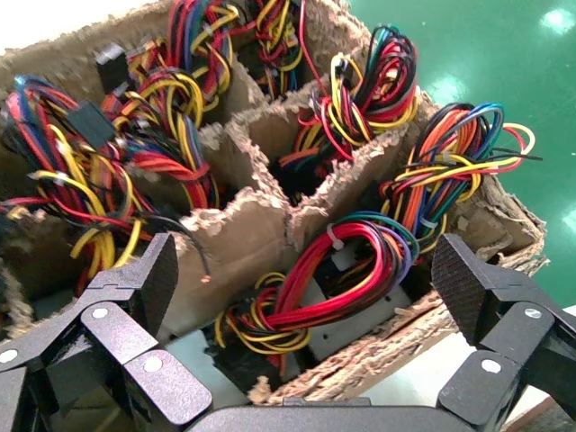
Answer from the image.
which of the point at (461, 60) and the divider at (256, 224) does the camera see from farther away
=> The point at (461, 60).
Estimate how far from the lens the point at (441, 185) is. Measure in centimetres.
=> Roughly 20.7 cm.
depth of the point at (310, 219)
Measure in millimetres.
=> Roughly 218 mm.
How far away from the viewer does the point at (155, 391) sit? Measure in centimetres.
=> Roughly 7.3 cm.
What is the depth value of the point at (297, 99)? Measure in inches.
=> Roughly 10.3 in.
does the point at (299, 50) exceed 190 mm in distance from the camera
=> Yes.
